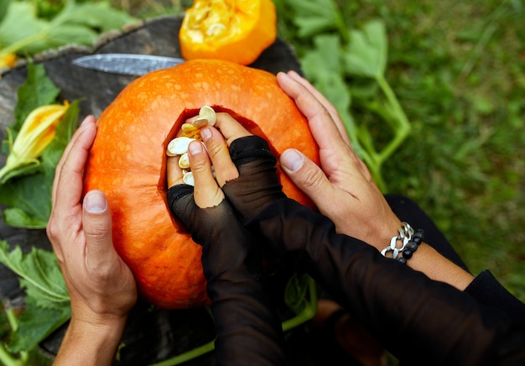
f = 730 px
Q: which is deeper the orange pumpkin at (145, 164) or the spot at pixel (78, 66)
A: The spot at pixel (78, 66).
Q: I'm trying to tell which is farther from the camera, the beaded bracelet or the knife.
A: The knife.
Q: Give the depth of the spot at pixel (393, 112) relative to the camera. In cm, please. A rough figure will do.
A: 127 cm.
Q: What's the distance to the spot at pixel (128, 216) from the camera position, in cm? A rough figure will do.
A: 79 cm.
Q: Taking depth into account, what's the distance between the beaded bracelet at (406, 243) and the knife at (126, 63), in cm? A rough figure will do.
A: 47 cm.
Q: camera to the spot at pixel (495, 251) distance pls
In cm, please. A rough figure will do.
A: 127 cm.
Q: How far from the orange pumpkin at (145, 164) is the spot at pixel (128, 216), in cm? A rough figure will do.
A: 6 cm.
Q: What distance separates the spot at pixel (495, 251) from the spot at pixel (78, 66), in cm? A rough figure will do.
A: 76 cm.
